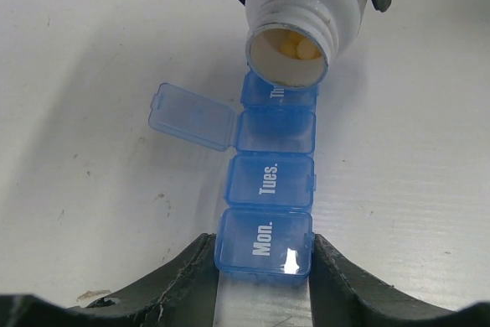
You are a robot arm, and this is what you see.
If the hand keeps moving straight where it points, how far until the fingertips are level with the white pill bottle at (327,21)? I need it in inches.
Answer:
2.0 inches.
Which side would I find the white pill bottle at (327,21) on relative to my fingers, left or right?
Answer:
Right.
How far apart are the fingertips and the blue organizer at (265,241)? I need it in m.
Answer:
0.018 meters.
